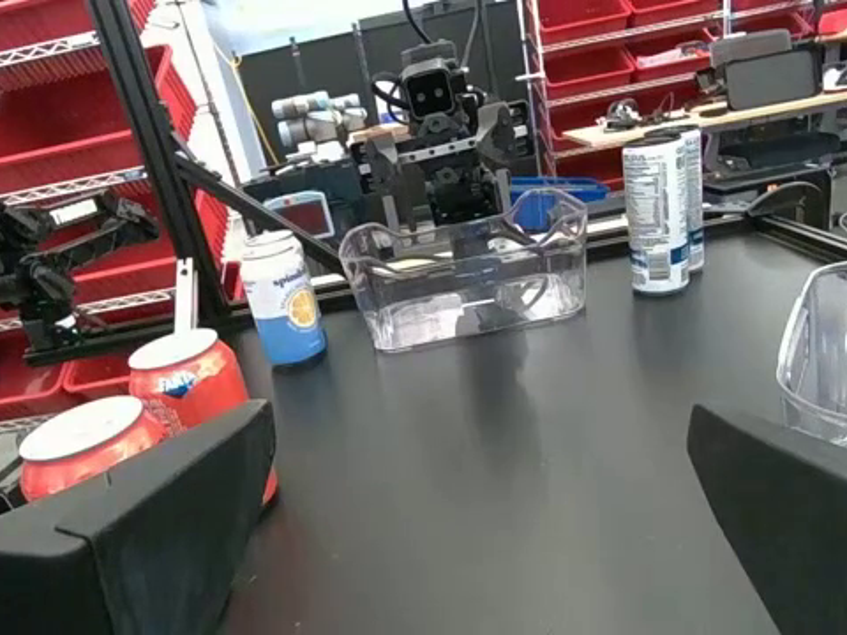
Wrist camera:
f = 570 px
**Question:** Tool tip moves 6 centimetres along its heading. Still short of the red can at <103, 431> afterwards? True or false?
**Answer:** true

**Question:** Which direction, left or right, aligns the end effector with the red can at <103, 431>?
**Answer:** left

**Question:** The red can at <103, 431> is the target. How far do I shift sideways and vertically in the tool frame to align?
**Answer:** left 16.3 centimetres, down 8.6 centimetres

